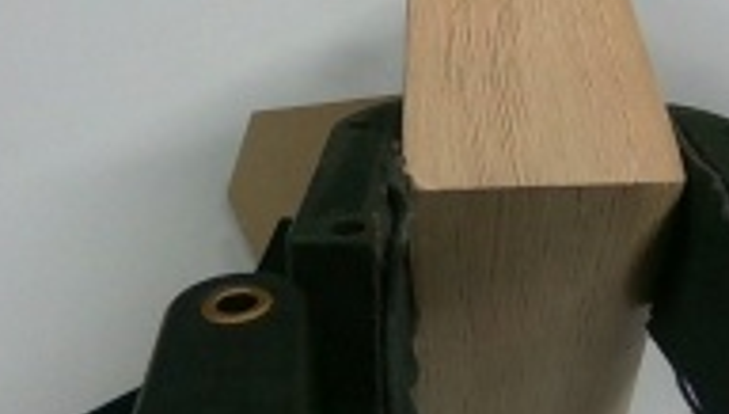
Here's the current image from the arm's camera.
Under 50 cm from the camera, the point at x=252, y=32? Yes.
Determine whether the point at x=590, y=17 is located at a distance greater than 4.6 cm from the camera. Yes.
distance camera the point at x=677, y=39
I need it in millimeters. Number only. 313
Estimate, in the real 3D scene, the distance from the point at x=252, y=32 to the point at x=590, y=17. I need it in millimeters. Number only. 205
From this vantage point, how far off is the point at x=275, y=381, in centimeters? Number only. 6
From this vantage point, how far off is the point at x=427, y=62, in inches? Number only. 3
